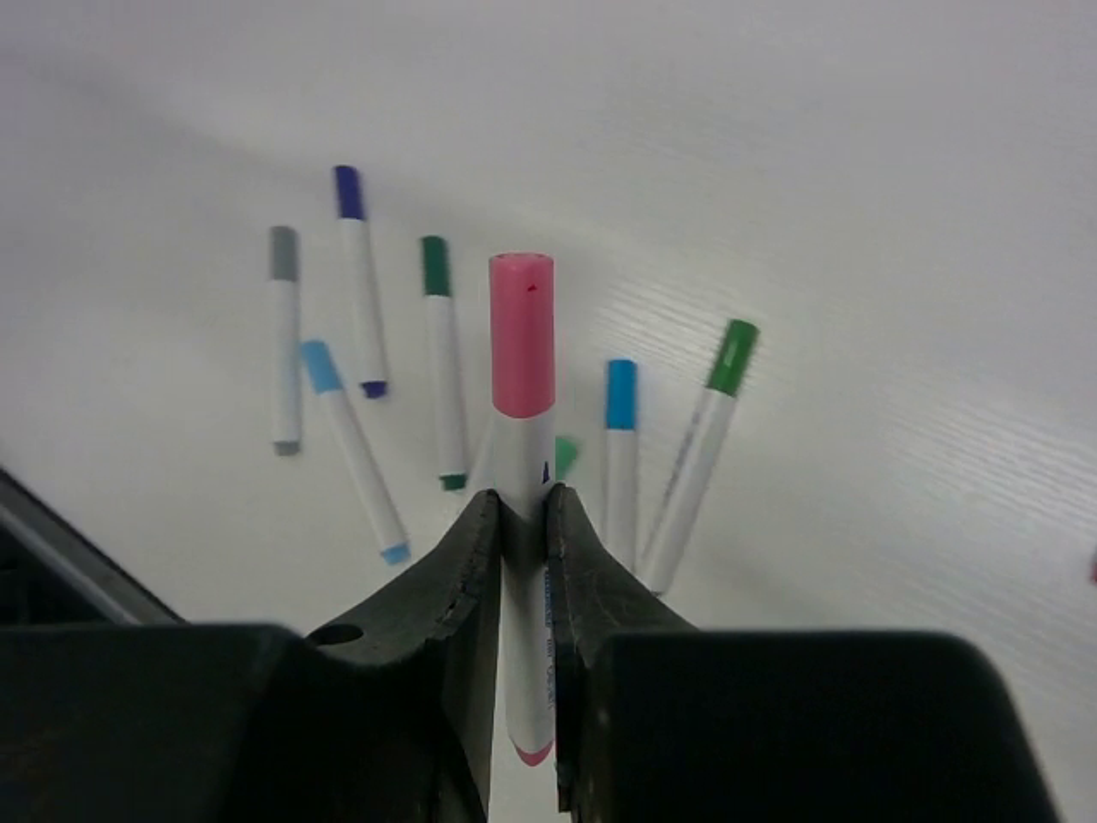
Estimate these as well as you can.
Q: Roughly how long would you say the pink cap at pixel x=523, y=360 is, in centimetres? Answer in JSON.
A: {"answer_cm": 3.0}
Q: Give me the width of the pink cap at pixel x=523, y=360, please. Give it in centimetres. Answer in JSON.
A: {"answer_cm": 1.1}
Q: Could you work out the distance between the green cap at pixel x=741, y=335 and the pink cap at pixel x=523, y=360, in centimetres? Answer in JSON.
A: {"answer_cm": 17.8}
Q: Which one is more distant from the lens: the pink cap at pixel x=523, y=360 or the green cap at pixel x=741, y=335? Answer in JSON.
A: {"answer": "green cap"}
